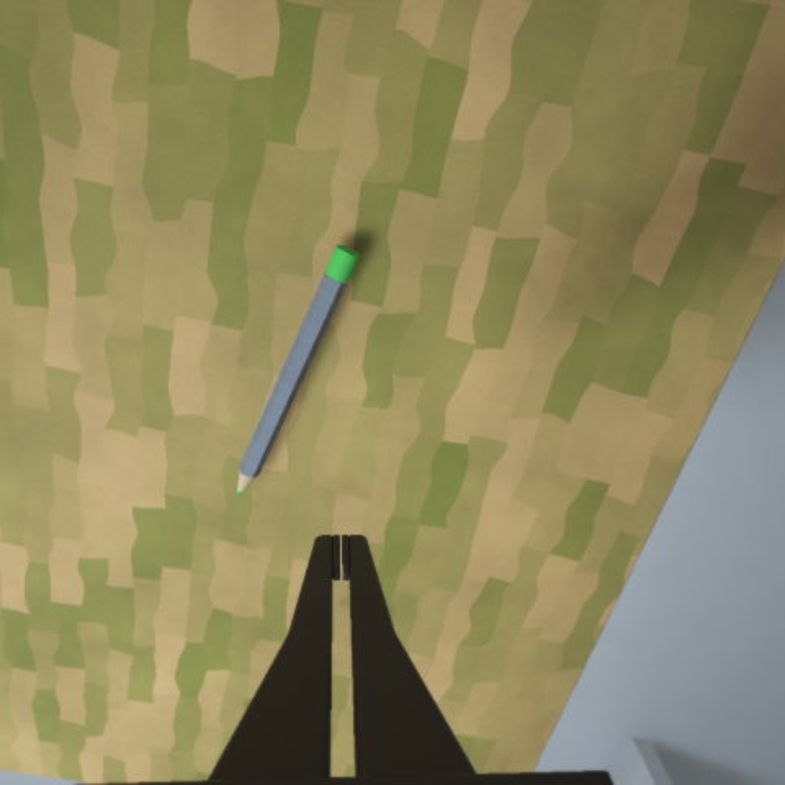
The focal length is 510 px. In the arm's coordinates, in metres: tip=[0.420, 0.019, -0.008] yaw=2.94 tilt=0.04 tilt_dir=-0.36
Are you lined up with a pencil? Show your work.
Pencil: pixel (298, 363)
Spot straight below the gripper: (348, 420)
Error right in the image ≈ -0.021 m
Error up in the image ≈ 0.031 m
Image right, in the arm's axes = (cos(yaw), sin(yaw)) = (cos(2.94), sin(2.94)) = (-0.980, 0.200)
Image up, in the arm's axes = (-sin(yaw), cos(yaw)) = (-0.200, -0.980)
Move = error right × image right + error up × image up = -0.021 × (-0.980, 0.200) + 0.031 × (-0.200, -0.980) = (0.014, -0.035) m
Goal = tip + move = (0.420, 0.019) + (0.014, -0.035) = (0.434, -0.016) m
Distance to move = √(0.014² + (-0.035)²) = 0.038 m
Lined up (within 0.02 m)? 0.038 ≥ 0.02, so no
